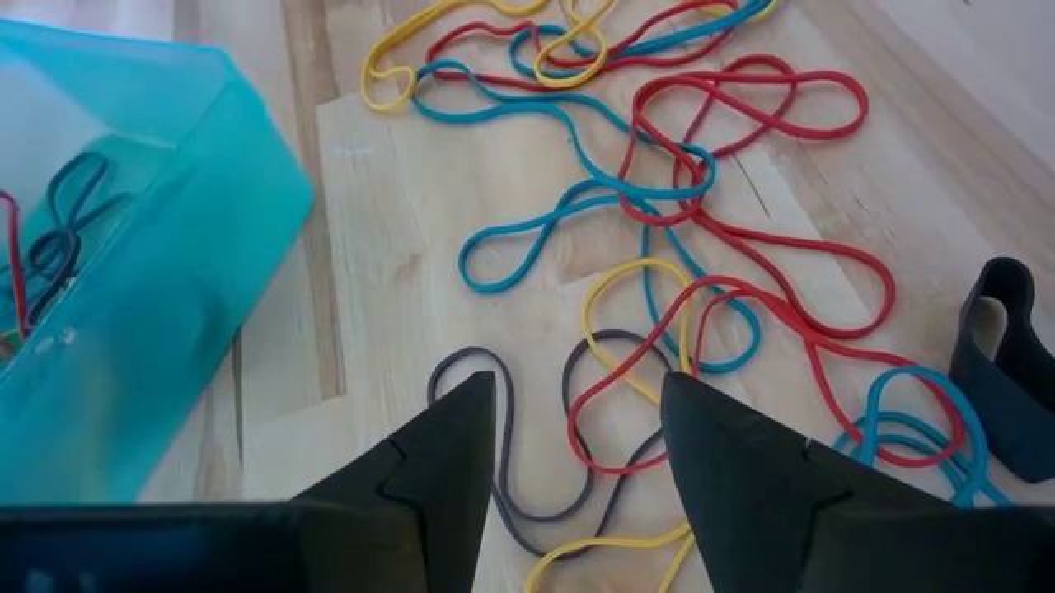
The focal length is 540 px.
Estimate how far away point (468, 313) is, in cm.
19.8
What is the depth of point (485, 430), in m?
0.088
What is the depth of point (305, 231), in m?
0.232
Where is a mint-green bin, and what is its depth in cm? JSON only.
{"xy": [149, 104], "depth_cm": 24.2}
